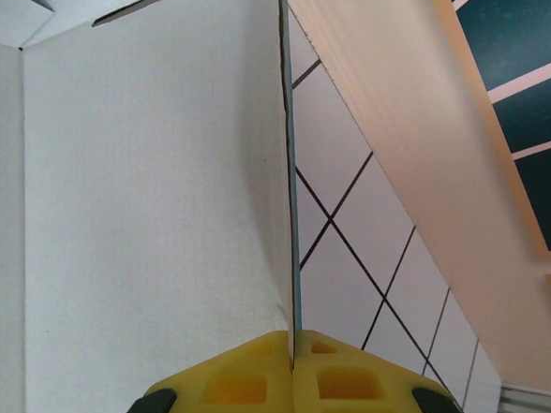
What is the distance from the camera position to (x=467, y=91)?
278 millimetres

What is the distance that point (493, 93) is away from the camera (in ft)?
0.89

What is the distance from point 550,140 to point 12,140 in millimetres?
329

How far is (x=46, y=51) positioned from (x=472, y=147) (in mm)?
300

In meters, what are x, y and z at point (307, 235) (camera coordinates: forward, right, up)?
(0.285, 0.025, -0.022)

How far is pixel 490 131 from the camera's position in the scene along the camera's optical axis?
0.29 m

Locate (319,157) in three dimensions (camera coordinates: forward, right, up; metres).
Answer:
(0.306, 0.036, 0.040)

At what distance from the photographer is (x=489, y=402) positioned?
466mm

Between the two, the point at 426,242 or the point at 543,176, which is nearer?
the point at 543,176

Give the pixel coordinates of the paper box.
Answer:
(152, 219)

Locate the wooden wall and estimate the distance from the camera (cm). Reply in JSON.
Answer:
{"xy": [405, 125], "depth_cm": 32.3}

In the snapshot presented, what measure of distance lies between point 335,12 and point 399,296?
260mm

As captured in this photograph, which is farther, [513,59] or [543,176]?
[543,176]

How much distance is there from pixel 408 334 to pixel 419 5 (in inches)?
11.34

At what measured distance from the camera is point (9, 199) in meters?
0.12

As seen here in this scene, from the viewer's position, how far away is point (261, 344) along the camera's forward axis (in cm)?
8.1

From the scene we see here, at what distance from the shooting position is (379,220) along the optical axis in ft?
1.16

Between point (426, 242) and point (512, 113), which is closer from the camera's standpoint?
point (512, 113)

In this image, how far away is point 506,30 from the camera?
9.48 inches
